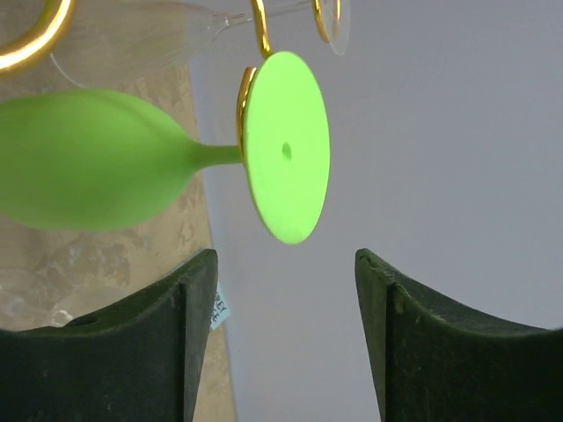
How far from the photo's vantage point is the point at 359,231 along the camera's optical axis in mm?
529

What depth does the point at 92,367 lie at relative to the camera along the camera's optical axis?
0.182 ft

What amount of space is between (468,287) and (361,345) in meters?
0.203

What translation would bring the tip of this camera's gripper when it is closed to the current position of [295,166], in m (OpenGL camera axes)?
(0.004, 0.037, 0.002)

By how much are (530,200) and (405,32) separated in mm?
265

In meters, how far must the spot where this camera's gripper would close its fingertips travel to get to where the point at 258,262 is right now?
0.471

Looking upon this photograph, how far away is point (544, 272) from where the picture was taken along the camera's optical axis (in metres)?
0.460

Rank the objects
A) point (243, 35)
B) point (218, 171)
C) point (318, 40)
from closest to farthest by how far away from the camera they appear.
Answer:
1. point (318, 40)
2. point (243, 35)
3. point (218, 171)

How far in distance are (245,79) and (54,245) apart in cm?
34.5

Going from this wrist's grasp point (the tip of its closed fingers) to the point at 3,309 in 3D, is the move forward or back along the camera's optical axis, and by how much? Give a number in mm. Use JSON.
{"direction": "forward", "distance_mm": 168}

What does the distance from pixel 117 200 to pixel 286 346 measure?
1.816 ft

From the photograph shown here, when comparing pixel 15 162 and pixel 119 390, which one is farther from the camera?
pixel 15 162

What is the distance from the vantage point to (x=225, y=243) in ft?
2.049

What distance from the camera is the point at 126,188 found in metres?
0.164

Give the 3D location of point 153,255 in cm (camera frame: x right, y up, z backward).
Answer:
(-18.9, -5.6, -48.6)

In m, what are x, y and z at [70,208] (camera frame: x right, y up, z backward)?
(-0.109, 0.004, -0.171)

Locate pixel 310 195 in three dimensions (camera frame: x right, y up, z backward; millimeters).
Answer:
(11, 9, -158)

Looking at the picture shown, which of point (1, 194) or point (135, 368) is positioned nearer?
point (135, 368)

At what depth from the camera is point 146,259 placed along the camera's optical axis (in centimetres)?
47.4

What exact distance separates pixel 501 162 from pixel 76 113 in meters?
0.464

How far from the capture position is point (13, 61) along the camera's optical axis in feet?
0.406

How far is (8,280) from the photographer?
320 millimetres

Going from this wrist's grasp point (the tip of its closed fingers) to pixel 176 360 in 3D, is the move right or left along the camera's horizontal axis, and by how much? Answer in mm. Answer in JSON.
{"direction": "left", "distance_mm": 29}

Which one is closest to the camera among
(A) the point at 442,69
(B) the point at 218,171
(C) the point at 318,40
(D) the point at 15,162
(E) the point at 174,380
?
(E) the point at 174,380

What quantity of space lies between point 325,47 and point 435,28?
0.137 m

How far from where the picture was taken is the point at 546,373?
0.044m
